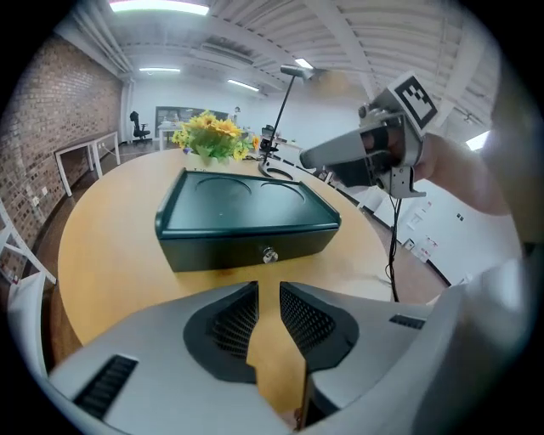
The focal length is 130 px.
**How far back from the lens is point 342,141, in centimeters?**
11.9 centimeters from the camera.

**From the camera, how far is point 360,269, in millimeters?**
Approximately 213 millimeters.

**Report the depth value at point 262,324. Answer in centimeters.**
Maybe 11.1 centimeters.

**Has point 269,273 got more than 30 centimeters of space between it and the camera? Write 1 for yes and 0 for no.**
0

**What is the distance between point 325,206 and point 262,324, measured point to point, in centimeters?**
Just about 19.3 centimeters.

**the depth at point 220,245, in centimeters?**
Close to 11.9 centimeters.

